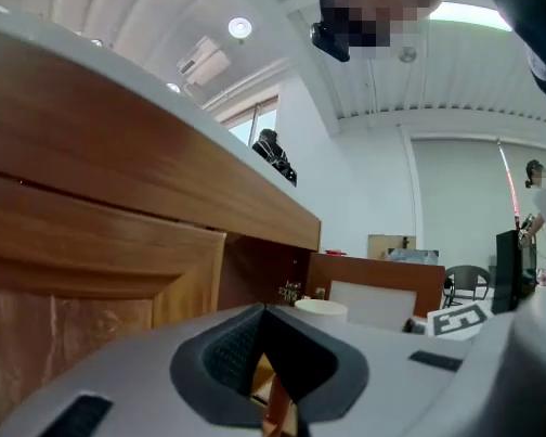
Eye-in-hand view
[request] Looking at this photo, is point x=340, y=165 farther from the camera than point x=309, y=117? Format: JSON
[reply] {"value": false}
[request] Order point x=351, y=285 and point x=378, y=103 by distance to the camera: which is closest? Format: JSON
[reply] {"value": "point x=351, y=285"}
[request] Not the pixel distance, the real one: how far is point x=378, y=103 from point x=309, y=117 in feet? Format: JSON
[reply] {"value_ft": 4.2}
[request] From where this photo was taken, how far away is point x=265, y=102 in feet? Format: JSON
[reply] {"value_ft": 13.8}
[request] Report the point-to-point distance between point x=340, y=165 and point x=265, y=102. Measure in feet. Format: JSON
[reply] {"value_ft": 11.0}
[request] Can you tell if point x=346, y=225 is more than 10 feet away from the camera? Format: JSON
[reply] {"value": false}
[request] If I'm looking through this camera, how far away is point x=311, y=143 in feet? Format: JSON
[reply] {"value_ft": 9.0}
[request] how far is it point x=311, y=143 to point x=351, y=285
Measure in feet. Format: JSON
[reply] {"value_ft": 9.5}
